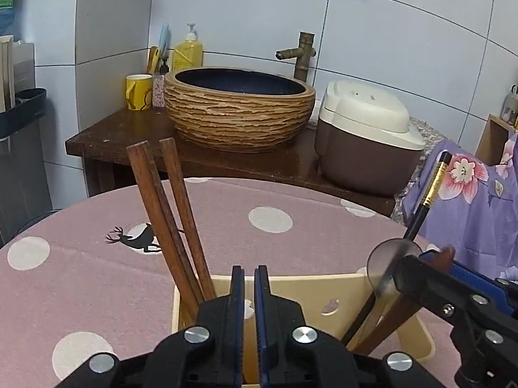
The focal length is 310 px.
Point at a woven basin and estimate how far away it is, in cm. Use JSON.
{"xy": [236, 110], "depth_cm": 59.6}
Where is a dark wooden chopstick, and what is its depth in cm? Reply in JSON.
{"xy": [169, 146], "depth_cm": 14.4}
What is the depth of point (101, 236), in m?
0.401
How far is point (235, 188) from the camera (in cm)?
55.8
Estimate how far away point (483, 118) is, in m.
0.868
